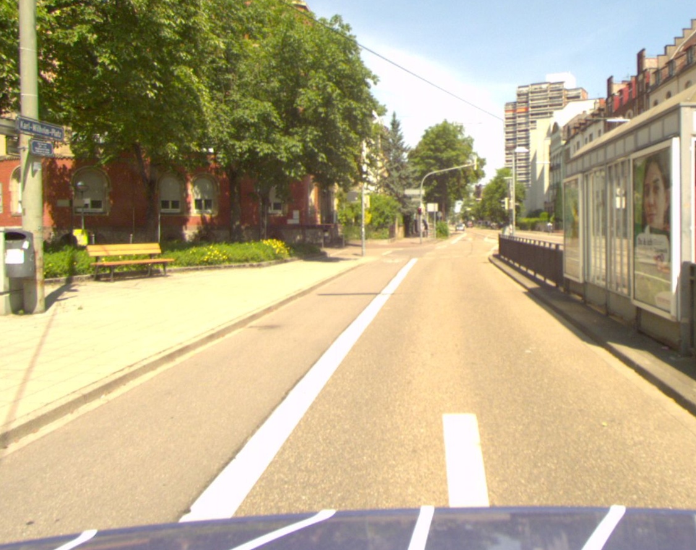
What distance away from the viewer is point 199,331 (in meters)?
8.98

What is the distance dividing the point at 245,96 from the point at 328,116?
4.16m

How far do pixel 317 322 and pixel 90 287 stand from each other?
661 centimetres

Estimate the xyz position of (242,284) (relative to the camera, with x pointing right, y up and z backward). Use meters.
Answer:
(-2.56, -0.18, -15.13)

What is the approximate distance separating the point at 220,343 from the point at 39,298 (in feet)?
10.7

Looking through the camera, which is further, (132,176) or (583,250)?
(132,176)

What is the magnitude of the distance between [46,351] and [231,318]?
2.91 meters

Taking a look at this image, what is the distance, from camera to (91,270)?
13690 millimetres

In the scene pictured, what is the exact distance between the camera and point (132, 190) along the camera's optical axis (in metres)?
35.3

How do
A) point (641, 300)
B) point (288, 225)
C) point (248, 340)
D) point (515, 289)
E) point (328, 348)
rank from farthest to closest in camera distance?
point (288, 225)
point (515, 289)
point (248, 340)
point (328, 348)
point (641, 300)

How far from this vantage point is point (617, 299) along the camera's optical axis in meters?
7.26

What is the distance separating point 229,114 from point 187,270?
6.29 m

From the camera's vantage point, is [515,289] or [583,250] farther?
[515,289]

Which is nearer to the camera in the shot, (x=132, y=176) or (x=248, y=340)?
(x=248, y=340)

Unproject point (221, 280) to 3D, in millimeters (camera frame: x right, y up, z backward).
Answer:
(-3205, -91, -15704)

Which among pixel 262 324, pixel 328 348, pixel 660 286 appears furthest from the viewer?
pixel 262 324

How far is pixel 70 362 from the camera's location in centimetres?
718

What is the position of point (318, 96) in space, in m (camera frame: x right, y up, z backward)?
(-0.94, 6.56, -20.45)

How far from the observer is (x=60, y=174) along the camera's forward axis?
33.0 m

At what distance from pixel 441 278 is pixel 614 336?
9.67 metres

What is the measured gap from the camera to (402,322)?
945cm

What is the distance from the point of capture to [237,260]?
18186 mm

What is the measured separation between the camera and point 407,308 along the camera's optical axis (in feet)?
36.1
